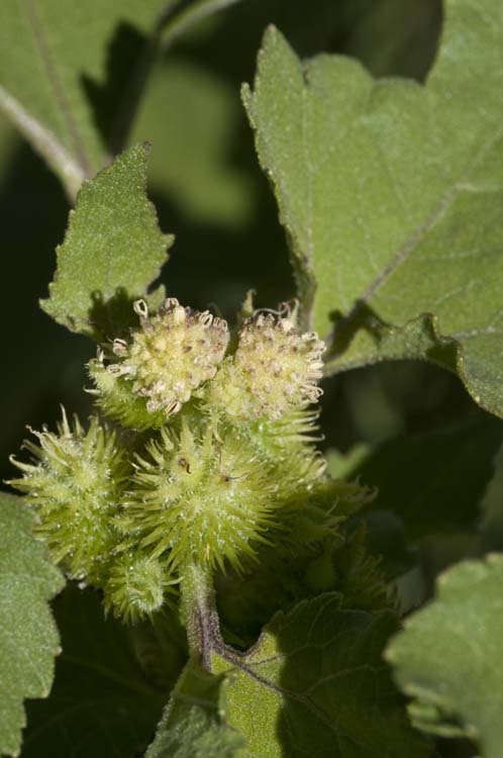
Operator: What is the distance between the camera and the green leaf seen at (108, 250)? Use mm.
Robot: Depth: 168 mm.
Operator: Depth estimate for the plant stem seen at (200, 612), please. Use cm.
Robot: Estimated at 16 cm.
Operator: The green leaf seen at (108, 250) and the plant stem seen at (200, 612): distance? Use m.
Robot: Around 0.04 m.
